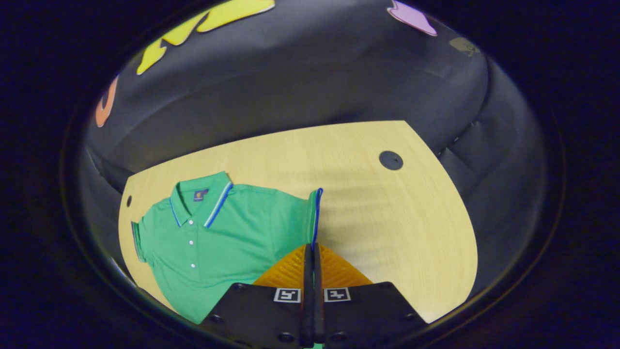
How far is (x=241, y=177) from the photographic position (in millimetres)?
290

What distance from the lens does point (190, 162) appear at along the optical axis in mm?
326

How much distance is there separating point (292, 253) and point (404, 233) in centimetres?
19.2

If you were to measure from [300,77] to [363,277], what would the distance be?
345 millimetres

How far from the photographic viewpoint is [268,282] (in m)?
0.073

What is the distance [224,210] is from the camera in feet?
0.799

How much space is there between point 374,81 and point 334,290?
39.6 cm

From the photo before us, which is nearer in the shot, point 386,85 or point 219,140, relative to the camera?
point 386,85

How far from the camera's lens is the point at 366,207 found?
0.241 m

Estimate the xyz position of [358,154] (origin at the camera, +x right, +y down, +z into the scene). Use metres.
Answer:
(0.100, -0.059, 0.310)

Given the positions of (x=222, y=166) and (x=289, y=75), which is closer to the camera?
(x=289, y=75)

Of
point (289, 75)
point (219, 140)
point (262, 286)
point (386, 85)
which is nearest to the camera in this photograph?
point (262, 286)

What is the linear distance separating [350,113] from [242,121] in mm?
264

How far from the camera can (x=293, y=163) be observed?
30.5cm

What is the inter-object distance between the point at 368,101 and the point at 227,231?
0.433 meters

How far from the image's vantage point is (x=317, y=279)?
0.261ft

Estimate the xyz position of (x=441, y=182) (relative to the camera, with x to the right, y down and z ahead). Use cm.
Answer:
(29.3, 0.7, 25.4)

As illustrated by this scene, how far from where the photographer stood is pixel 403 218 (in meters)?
0.222

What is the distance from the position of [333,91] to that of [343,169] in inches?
7.71

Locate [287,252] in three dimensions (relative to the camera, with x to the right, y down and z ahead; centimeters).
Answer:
(-3.3, 12.2, 20.2)

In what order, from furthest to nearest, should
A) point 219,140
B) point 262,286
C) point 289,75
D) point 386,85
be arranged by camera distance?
point 219,140 > point 386,85 > point 289,75 > point 262,286

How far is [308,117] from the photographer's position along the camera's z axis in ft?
1.134
